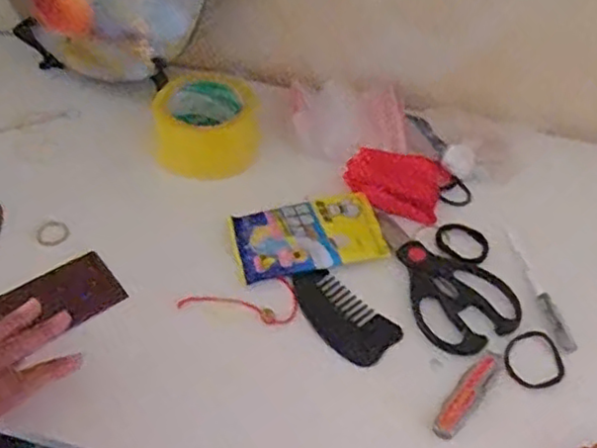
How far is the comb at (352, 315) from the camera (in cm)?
59.2
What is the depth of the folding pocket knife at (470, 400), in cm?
53.1
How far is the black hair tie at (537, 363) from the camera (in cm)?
56.2
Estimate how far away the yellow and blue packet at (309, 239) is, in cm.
63.9
